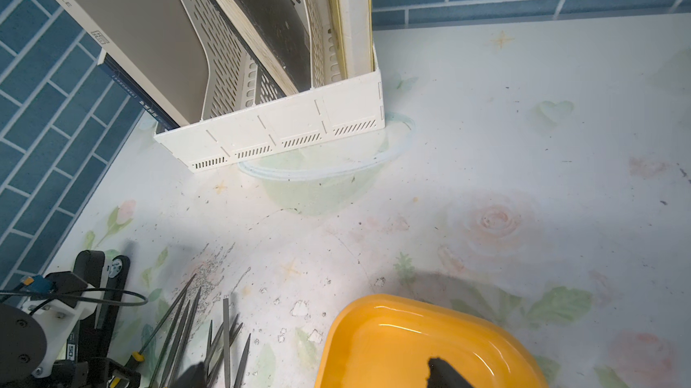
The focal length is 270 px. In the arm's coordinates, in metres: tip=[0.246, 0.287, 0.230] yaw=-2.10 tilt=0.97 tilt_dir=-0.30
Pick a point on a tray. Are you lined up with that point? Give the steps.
Tray: pixel (389, 332)
Where the gripper would land if it went straight down: (377, 368)
Offset right in the picture ≈ 0.014 m
Offset up in the picture ≈ 0.033 m
Picture right, in the arm's axes = (cos(yaw), sin(yaw)) = (cos(-2.10), sin(-2.10)) = (-0.505, -0.863)
Picture up, in the arm's axes = (-sin(yaw), cos(yaw)) = (0.863, -0.505)
Move = offset right · picture right + offset up · picture up = 0.014 · (-0.505, -0.863) + 0.033 · (0.863, -0.505) = (0.021, -0.029) m
Goal = tip + move = (0.246, 0.287) + (0.021, -0.029) = (0.267, 0.258) m
Length of the move = √(0.021² + (-0.029)²) = 0.036 m
Lined up (within 0.02 m)? 0.036 ≥ 0.02, so no
